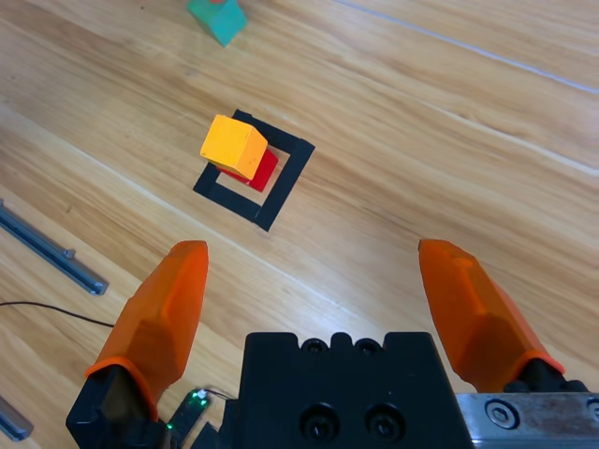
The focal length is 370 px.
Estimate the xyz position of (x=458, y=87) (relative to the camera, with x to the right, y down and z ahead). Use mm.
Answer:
(155, -142, 356)

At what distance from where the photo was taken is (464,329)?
10.9 cm

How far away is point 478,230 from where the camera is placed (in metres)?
0.34

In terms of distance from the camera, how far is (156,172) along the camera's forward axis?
1.386ft

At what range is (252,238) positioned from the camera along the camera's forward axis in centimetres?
38.7

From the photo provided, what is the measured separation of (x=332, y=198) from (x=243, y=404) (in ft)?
1.03

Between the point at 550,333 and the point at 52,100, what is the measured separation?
24.28 inches

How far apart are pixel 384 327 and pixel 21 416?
43.3cm

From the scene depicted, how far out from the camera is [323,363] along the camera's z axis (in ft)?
0.25

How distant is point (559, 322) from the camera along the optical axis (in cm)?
31.5

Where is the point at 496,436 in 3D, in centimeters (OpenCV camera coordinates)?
(3.8, 3.9, 6.9)

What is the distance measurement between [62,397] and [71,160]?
0.28 m

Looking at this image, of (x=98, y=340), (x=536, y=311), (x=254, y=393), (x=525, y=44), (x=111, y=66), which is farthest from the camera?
(x=111, y=66)

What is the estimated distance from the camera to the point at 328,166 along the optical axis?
1.236ft

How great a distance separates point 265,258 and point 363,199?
0.383ft

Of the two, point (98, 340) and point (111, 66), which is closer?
point (98, 340)

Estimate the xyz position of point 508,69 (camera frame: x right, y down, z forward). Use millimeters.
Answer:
(200, -156, 347)

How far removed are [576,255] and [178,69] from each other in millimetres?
456

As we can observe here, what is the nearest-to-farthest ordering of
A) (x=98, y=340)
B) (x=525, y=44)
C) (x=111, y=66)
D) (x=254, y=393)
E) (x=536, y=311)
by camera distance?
(x=254, y=393) → (x=536, y=311) → (x=525, y=44) → (x=98, y=340) → (x=111, y=66)

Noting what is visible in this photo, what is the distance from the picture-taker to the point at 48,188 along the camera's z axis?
1.493 ft

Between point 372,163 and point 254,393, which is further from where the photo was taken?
point 372,163

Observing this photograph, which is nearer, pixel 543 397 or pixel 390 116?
pixel 543 397

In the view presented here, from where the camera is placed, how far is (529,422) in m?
0.07
